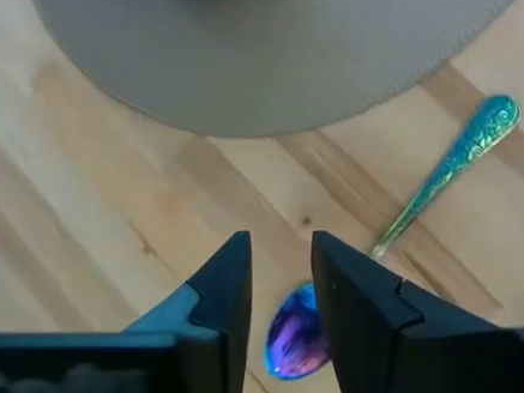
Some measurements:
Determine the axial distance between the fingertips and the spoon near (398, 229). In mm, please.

106 millimetres.

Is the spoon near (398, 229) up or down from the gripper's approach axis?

Down.

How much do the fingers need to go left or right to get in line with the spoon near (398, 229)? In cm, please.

7.4 centimetres to the right.

